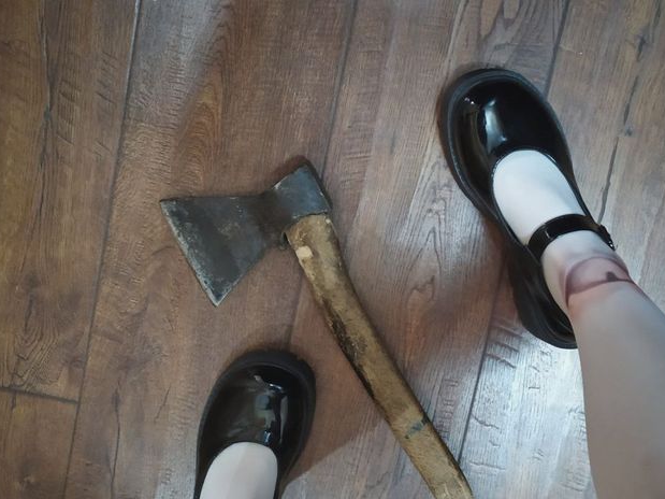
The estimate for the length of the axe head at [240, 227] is 5.3 inches.
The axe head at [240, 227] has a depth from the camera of 30.4 inches.
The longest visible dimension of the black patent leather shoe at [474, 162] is 10.5 inches.
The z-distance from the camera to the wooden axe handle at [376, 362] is 30.8 inches.
